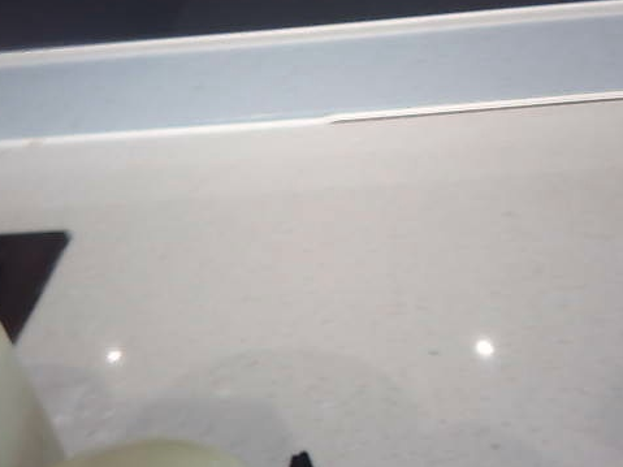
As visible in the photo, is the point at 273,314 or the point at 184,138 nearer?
the point at 273,314

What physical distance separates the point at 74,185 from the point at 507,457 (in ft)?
0.927

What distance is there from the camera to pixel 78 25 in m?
0.369

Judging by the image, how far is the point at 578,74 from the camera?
360 millimetres

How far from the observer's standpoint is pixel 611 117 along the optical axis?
35.5cm

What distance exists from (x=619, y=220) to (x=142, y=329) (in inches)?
8.85

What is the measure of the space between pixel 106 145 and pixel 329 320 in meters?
0.223

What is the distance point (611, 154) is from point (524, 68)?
75 millimetres

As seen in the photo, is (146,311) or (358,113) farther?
(358,113)

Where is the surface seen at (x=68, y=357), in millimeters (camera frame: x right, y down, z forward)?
(-101, 51, 247)

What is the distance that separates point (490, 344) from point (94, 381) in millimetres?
157

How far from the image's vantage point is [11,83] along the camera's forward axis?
1.230 ft

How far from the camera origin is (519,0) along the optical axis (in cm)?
35.6

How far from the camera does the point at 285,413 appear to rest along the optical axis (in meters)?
0.214

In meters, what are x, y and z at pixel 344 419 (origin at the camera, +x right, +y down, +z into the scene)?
(0.012, 0.066, 0.209)

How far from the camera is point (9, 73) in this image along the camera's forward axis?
0.371 metres

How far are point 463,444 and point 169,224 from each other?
0.190 m

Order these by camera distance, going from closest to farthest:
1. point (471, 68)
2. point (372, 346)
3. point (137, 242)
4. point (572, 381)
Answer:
point (572, 381), point (372, 346), point (137, 242), point (471, 68)

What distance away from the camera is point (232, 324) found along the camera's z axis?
0.252m

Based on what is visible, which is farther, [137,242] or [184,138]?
[184,138]

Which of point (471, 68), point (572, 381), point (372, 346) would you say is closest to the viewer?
point (572, 381)

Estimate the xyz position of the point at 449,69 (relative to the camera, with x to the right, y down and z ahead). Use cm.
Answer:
(8.4, -9.9, 36.1)

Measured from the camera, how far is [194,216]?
1.046ft
